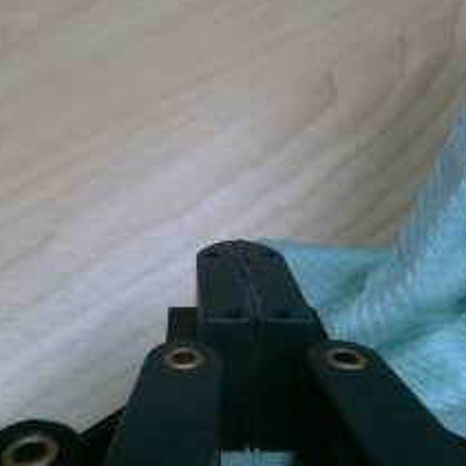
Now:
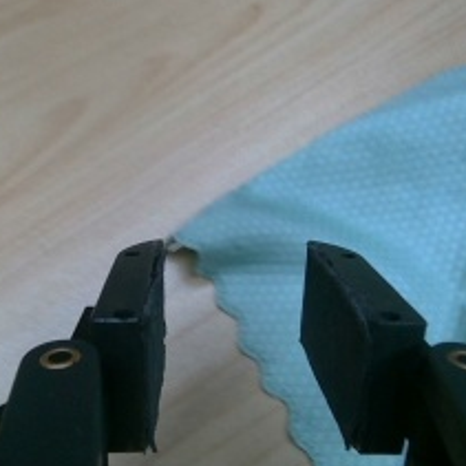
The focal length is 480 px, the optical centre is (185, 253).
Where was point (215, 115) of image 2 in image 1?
[51, 79]
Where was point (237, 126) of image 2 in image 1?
[71, 89]
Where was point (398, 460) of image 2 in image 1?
hidden
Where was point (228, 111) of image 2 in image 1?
[64, 75]
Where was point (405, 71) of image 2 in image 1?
[229, 51]
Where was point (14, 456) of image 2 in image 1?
on the gripper
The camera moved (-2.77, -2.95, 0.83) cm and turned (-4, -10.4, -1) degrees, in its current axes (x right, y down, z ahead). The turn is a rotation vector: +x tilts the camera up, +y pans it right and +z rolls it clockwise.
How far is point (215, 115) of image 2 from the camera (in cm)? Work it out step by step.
In image 1: (51, 79)
Lens distortion: small
Corrected for the turn = (51, 79) rotated by (4, 10.4, 1) degrees = (142, 45)
Disparity in x = 142 − 215 = -73 px
Pixels from centre = 142 − 185 = -43 px
Depth = (focal length × move right − pixels from centre × move ahead) / disparity = (480 × (-2.77) − (-43) × 0.83) / (-73) = (-1329.6 − (-35.69)) / (-73) = -1293.91 / (-73) = 17.7 cm
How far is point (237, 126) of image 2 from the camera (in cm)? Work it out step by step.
In image 1: (71, 89)
Lens distortion: small
Corrected for the turn = (71, 89) rotated by (4, 10.4, 1) degrees = (162, 54)
Disparity in x = 162 − 237 = -75 px
Pixels from centre = 162 − 185 = -23 px
Depth = (focal length × move right − pixels from centre × move ahead) / disparity = (480 × (-2.77) − (-23) × 0.83) / (-75) = (-1329.6 − (-19.09)) / (-75) = -1310.51 / (-75) = 17.5 cm
